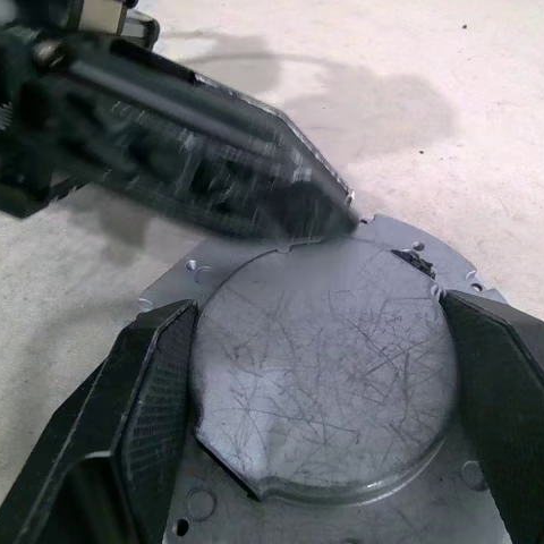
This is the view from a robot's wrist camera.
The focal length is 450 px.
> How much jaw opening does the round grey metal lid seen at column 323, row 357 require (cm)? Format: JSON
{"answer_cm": 5.4}
